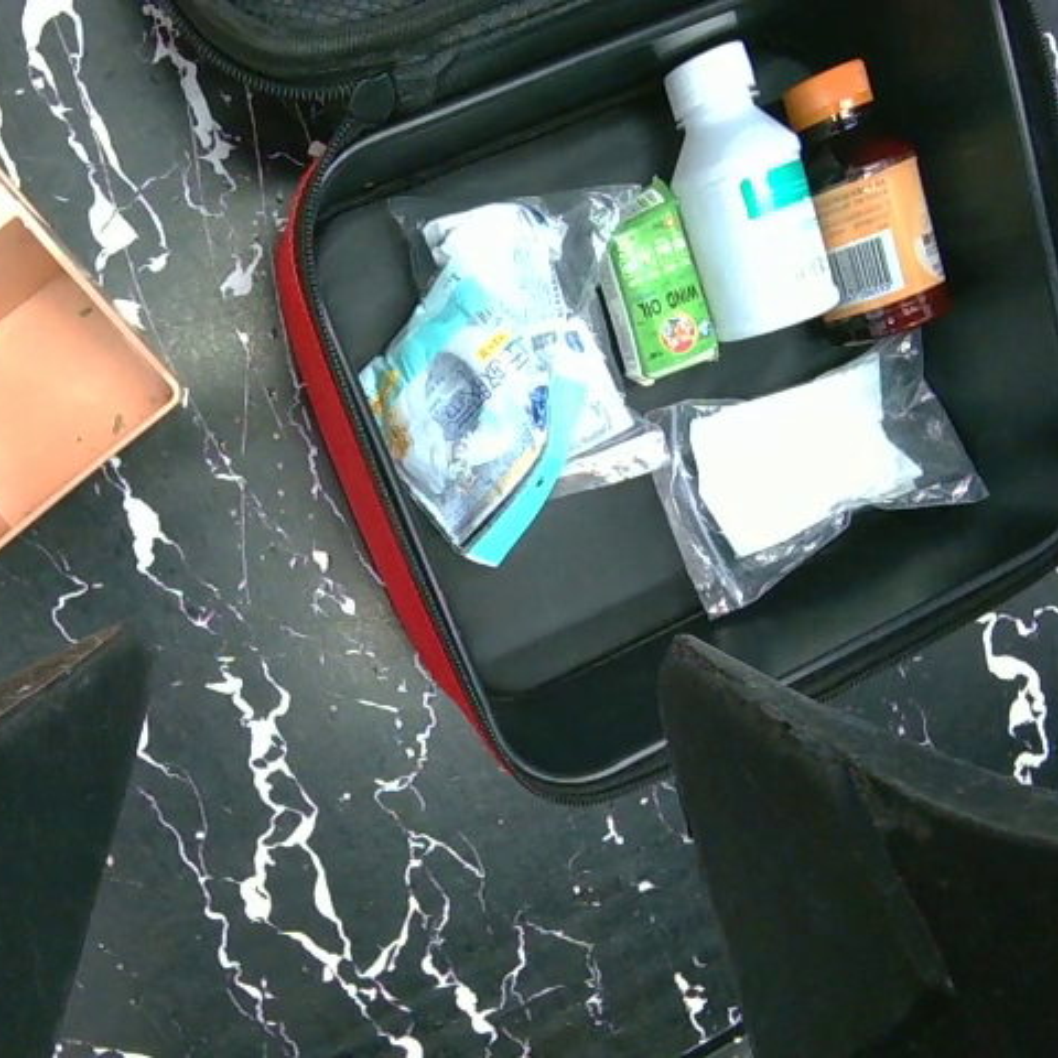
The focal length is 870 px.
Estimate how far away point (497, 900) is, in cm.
38.5
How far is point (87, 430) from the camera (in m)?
0.314
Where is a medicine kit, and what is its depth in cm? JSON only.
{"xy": [477, 104], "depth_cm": 24.8}
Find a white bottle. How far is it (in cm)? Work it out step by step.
Position in the image: (741, 181)
Edge pixels: (681, 208), (803, 171)
Span in the image = √((803 − 681)² + (208 − 171)²) = 127 px
Real span ≈ 4.3 cm
Depth = focal length × real span ÷ span in the image = 870 × 4.3 ÷ 127 = 29.5 cm
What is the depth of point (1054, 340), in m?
0.303
